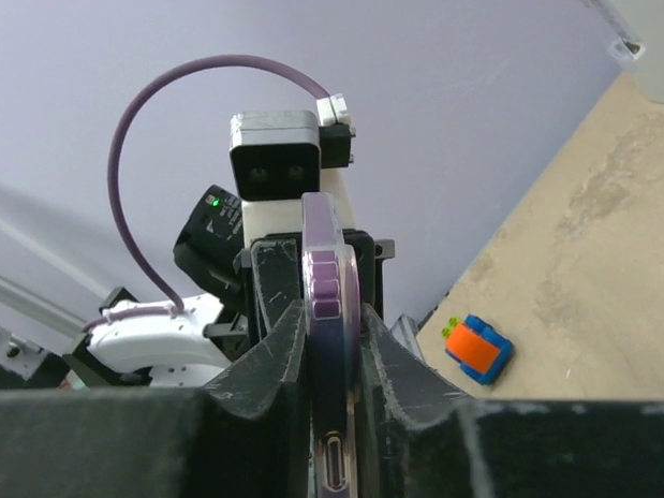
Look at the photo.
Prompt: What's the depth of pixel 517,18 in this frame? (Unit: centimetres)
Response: From the viewpoint of this photo, pixel 517,18 is 63.9 cm away.

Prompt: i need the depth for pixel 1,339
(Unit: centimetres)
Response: Relative to the camera, pixel 1,339 sits at a depth of 107.0 cm.

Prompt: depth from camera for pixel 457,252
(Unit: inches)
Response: Pixel 457,252 appears at a camera distance of 29.5 in.

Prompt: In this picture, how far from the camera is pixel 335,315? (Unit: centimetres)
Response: Pixel 335,315 sits 11.9 cm from the camera.

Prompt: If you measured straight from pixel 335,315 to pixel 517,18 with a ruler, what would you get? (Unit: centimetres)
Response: The actual distance between pixel 335,315 and pixel 517,18 is close to 66.9 cm.

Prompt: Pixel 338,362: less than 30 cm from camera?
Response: Yes

